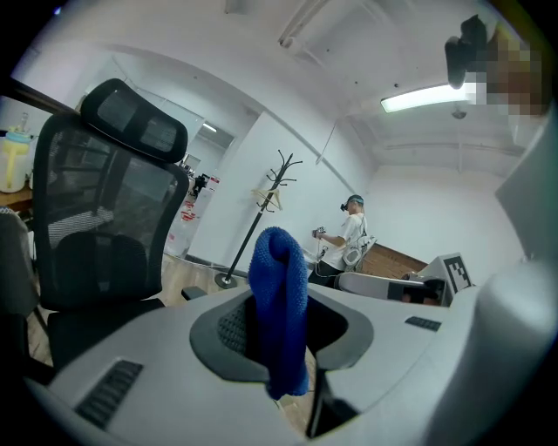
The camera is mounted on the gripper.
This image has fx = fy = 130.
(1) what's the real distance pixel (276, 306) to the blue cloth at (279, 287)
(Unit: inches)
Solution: 0.5
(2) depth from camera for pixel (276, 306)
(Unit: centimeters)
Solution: 7.5
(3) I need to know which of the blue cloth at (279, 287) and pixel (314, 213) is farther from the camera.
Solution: pixel (314, 213)
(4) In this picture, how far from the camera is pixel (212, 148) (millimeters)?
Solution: 5318
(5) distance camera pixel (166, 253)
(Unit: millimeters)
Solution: 1347
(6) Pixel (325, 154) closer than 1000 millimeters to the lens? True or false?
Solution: false
